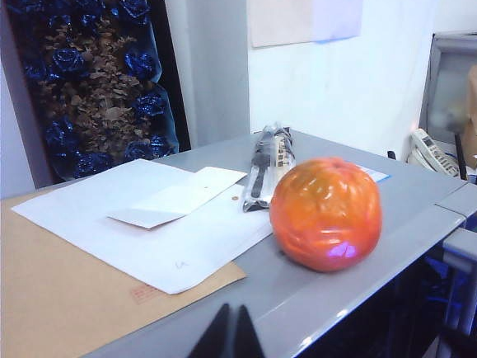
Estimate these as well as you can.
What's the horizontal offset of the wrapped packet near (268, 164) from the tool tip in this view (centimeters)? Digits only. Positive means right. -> 0.3
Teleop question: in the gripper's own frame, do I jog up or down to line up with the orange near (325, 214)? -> down
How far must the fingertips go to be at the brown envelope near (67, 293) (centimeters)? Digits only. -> 19.3
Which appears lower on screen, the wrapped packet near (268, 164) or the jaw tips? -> the jaw tips
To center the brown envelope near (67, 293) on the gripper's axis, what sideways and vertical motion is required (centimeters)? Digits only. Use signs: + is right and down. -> -12.1, 11.0
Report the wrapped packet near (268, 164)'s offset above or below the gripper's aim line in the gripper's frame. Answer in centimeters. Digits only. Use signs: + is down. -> 13.0
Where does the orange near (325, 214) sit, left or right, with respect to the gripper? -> right
